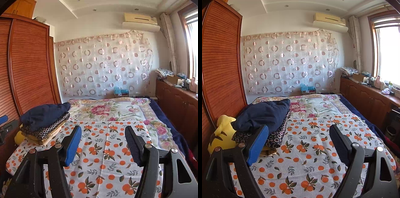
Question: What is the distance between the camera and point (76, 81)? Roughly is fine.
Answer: 2.3 m

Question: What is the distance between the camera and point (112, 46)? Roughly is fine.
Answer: 1.9 m

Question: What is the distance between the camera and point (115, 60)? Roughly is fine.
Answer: 2.0 m

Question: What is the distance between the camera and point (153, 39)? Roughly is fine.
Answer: 1.7 m

